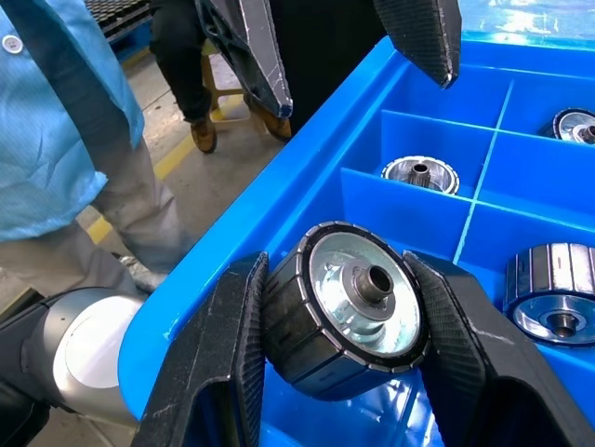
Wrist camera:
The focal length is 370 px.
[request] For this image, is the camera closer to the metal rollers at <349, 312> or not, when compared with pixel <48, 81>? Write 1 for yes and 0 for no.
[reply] 1
